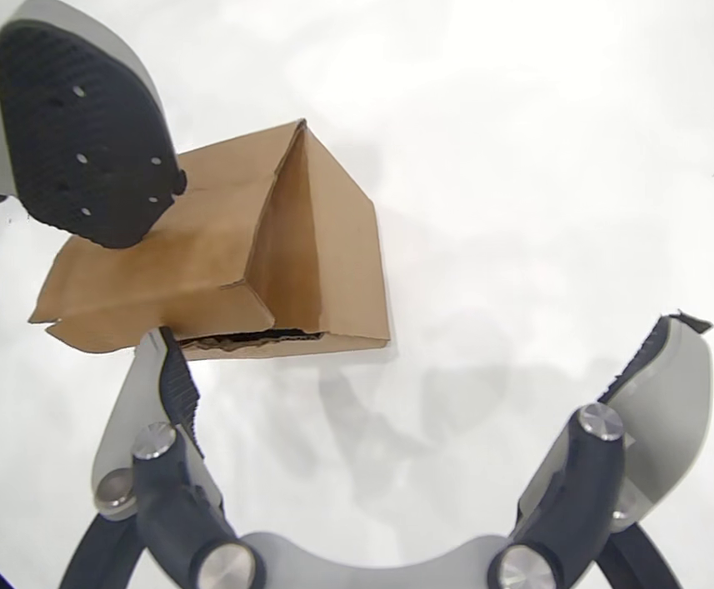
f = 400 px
Input: Could you work out the distance between the surface at [269, 552] and the surface at [438, 276]? Round it.
Output: 0.17 m
Input: i need the depth for the surface at [377, 6]
Round it.
Output: 0.25 m
Input: Guess how far the surface at [438, 276] is from the lens. Round it.
Output: 0.21 m
Input: What's the distance from my viewpoint to the surface at [348, 317]? Round it.
Output: 0.17 m
Input: Given the surface at [18, 351] and the surface at [269, 552], return the one farther from the camera.
Output: The surface at [18, 351]
Input: What distance is the surface at [377, 533] from the camera at? Round it.
Output: 0.20 m
